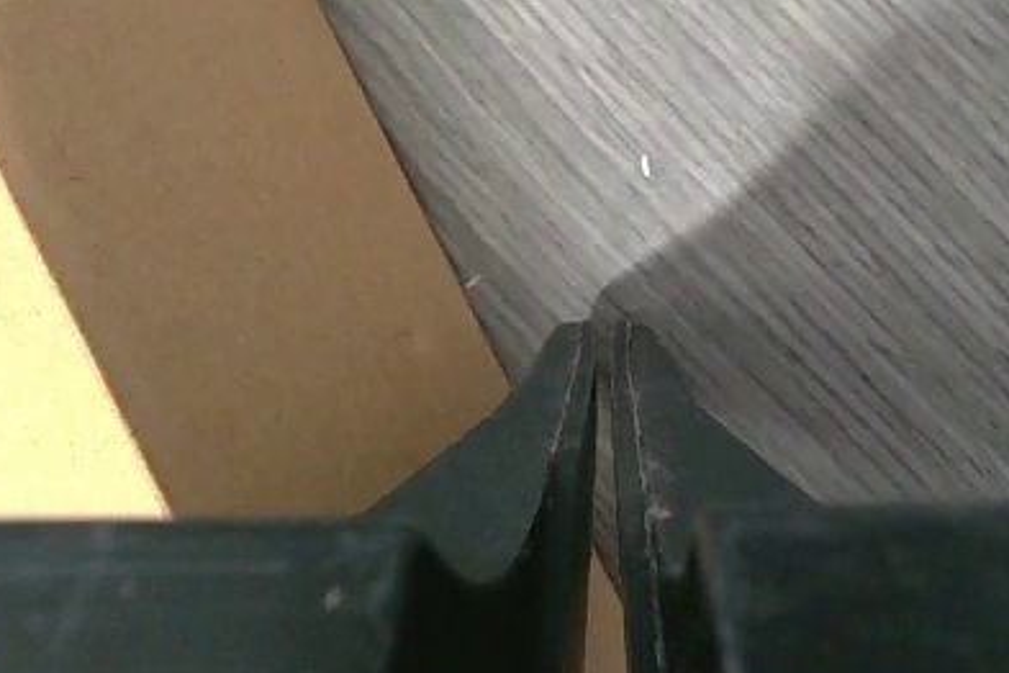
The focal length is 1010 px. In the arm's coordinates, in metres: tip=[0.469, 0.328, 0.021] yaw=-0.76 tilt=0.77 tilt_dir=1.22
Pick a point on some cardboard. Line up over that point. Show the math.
Cardboard: at (124, 265)
Where the gripper would land: (604, 329)
Offset right in the image ~ -0.035 m
Offset up in the image ~ 0.019 m
Image right, in the arm's axes = (cos(yaw), sin(yaw)) = (cos(-0.76), sin(-0.76)) = (0.725, -0.689)
Image up, in the arm's axes = (-sin(yaw), cos(yaw)) = (0.689, 0.725)
Move = offset right * image right + offset up * image up = -0.035 * (0.725, -0.689) + 0.019 * (0.689, 0.725) = (-0.012, 0.038) m
New position = tip + move = (0.469, 0.328) + (-0.012, 0.038) = (0.457, 0.366) m
Length of the move = sqrt((-0.012)**2 + 0.038**2) = 0.040 m
Lined up before moving (within 0.02 m)? 0.040 >= 0.02, so no
